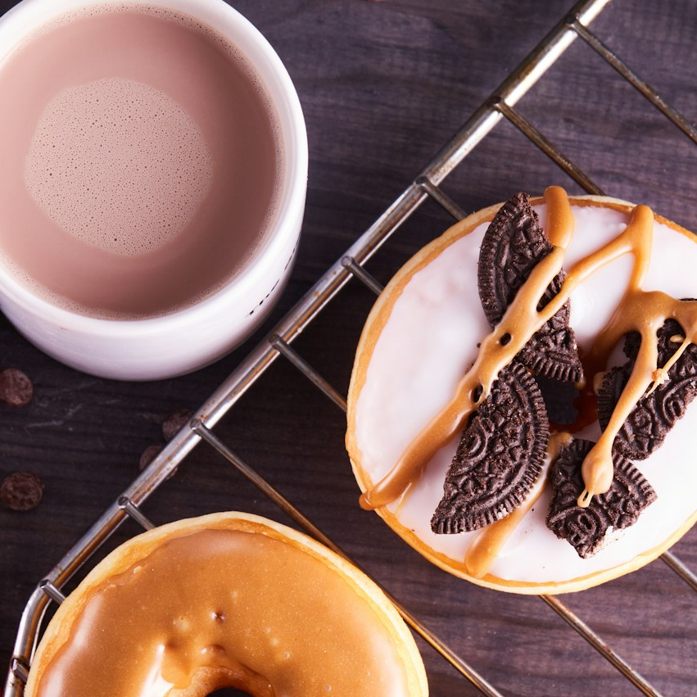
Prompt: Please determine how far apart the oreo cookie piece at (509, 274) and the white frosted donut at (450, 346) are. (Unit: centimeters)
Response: ~2 centimeters

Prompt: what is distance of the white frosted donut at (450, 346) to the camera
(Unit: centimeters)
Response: ~36 centimeters

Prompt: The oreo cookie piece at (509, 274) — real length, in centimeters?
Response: ~4 centimeters

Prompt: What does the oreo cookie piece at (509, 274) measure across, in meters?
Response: ~0.02 meters

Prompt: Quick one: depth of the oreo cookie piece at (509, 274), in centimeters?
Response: ~35 centimeters

